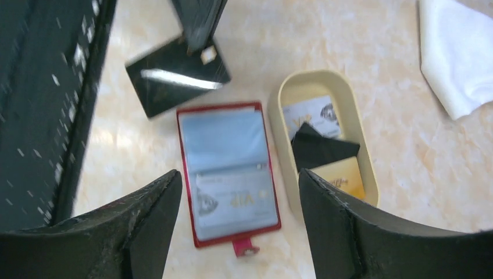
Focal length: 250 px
Q1. Which half of the photo could you skip when looking for the dark card at (x=322, y=150), left or right? Return JSON.
A1. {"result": "left"}

Q2. To make the pale card at (x=232, y=201)'s bounding box enclose the gold card at (x=342, y=176) as well, do you extend it on the left or right side? Return JSON.
A2. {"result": "right"}

Q3. To get the grey card at (x=311, y=117) farther from the gripper, should someone slide it right or left in the camera image? Return JSON.
A3. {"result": "right"}

